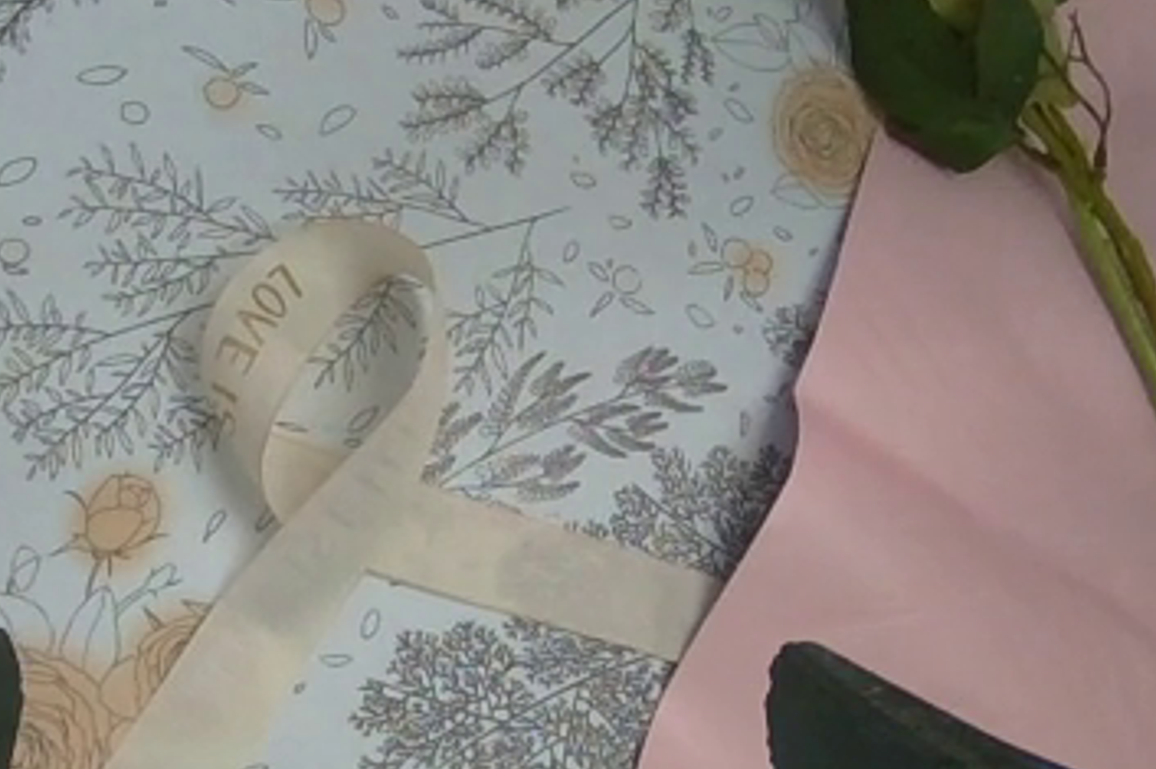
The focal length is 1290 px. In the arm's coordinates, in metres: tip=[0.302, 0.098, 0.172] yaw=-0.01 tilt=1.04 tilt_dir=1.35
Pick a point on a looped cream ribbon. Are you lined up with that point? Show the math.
Looped cream ribbon: at (355, 508)
Going straight down, the gripper lands at: (167, 671)
Gap right in the image ≈ 0.040 m
Gap up in the image ≈ 0.038 m
Image right, in the arm's axes = (cos(yaw), sin(yaw)) = (cos(-0.01), sin(-0.01)) = (1.000, -0.010)
Image up, in the arm's axes = (-sin(yaw), cos(yaw)) = (0.010, 1.000)
Move = gap right * image right + gap up * image up = 0.040 * (1.000, -0.010) + 0.038 * (0.010, 1.000) = (0.040, 0.038) m
New position = tip + move = (0.302, 0.098) + (0.040, 0.038) = (0.342, 0.136) m
Distance to move = sqrt(0.040^2 + 0.038^2) = 0.055 m
Lined up (within 0.02 m)? 0.055 >= 0.02, so no
